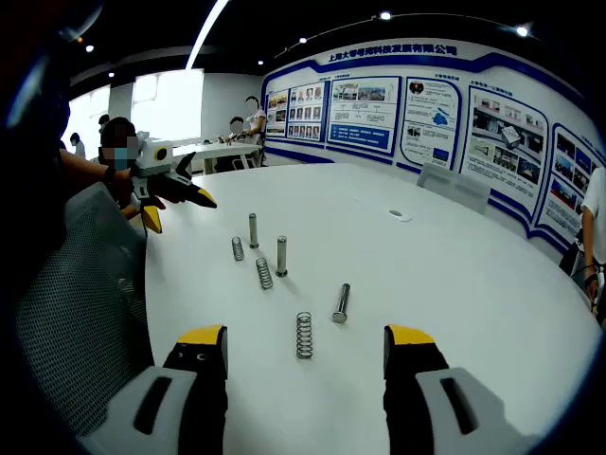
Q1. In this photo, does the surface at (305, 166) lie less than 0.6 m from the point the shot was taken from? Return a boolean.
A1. false

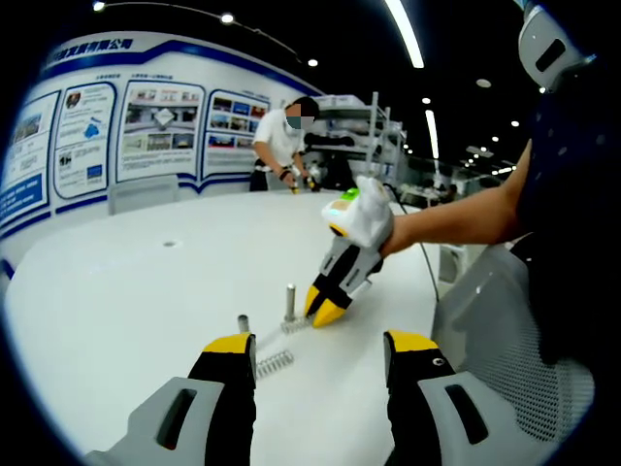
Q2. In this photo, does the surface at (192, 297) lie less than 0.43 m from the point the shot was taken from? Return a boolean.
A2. true

